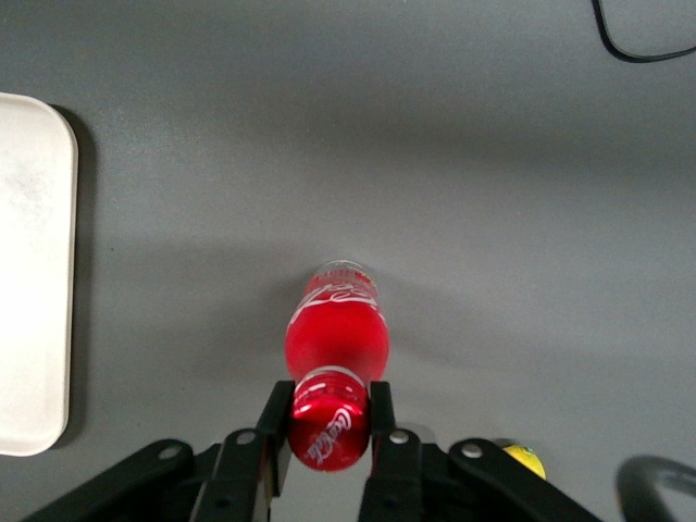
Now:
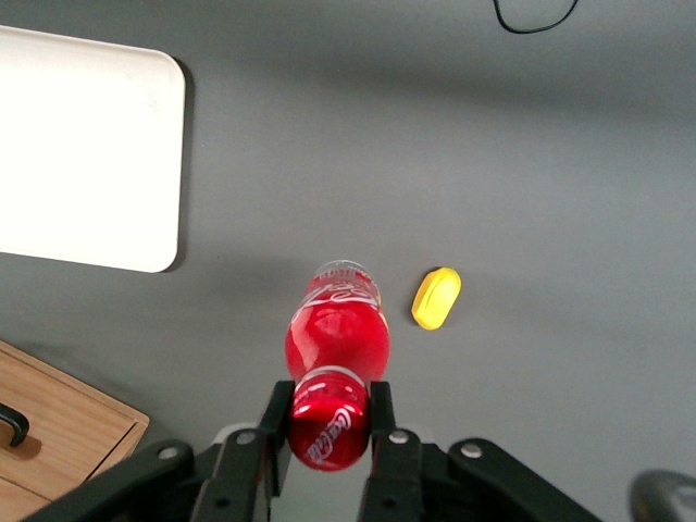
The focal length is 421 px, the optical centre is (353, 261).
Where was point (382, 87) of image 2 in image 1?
[409, 152]
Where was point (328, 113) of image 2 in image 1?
[320, 195]
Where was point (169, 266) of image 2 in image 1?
[55, 444]
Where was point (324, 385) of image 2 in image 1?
moved
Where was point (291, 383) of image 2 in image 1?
on the gripper
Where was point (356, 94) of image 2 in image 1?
[365, 163]
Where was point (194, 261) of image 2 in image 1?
[97, 434]
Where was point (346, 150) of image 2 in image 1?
[349, 255]
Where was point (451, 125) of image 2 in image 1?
[526, 213]
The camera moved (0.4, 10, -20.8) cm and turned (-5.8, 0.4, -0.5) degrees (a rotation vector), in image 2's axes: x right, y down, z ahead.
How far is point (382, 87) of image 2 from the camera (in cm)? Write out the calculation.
In image 1: (409, 152)
Lens distortion: small
Corrected for the turn = (409, 152) rotated by (5.8, -0.4, 0.5) degrees = (409, 106)
Parallax in x = 409 − 382 = 27 px
Pixels from centre = 409 − 353 = 56 px
Depth = (focal length × move right − pixels from centre × move ahead) ÷ parallax = (421 × 0.4 − 56 × (-20.8)) ÷ 27 = (168.4 − (-1164.8)) ÷ 27 = 1333.2 ÷ 27 = 49.4 cm
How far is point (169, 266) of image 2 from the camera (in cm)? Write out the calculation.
In image 1: (55, 444)
Lens distortion: small
Corrected for the turn = (55, 444) rotated by (5.8, -0.4, 0.5) degrees = (60, 394)
Parallax in y = 394 − 266 = 128 px
Pixels from centre = 394 − 261 = 133 px
Depth = (focal length × move down − pixels from centre × move ahead) ÷ parallax = (421 × 10 − 133 × (-20.8)) ÷ 128 = (4210 − (-2766.4)) ÷ 128 = 6976.4 ÷ 128 = 54.5 cm
